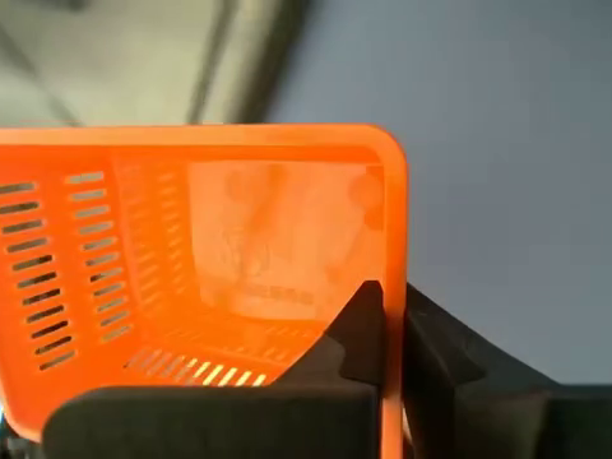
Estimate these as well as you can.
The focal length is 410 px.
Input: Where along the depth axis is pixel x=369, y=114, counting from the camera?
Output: 22.0 centimetres
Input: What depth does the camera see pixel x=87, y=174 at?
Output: 17.6 centimetres
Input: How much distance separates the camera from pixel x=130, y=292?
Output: 19.0 centimetres
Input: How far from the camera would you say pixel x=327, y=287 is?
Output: 16.9 centimetres
